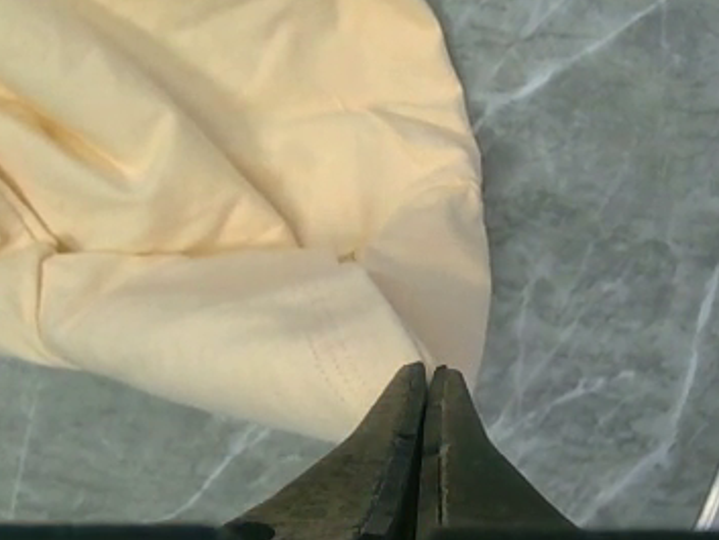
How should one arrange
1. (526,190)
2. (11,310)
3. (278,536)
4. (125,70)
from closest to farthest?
(278,536), (125,70), (11,310), (526,190)

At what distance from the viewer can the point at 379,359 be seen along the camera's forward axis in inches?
10.03

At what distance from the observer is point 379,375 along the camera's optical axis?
0.825 feet

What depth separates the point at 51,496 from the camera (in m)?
0.358

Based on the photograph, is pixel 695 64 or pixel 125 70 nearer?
pixel 125 70

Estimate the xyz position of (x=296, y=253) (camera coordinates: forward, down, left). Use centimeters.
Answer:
(31.6, -0.6, 2.4)

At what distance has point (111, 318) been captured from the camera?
305 mm

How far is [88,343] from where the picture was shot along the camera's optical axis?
306 mm

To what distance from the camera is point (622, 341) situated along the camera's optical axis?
0.370 metres

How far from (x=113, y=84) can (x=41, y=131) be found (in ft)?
0.123

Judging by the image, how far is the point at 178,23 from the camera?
324 mm

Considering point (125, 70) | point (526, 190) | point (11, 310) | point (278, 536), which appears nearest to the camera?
point (278, 536)

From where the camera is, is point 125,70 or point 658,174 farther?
point 658,174

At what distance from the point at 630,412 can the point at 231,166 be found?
21.8cm

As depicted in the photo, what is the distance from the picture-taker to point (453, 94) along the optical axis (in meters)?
0.337

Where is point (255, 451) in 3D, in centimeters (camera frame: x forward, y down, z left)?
(36.3, 8.1, 4.5)

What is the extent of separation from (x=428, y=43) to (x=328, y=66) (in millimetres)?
43

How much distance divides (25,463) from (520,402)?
21.7cm

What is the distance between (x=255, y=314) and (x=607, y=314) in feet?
0.580

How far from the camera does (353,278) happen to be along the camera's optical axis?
27.7 cm

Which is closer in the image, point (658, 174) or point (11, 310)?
point (11, 310)

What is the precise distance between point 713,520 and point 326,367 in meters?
0.253

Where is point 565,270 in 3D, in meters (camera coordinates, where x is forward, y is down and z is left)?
(0.362, 0.000, -0.095)
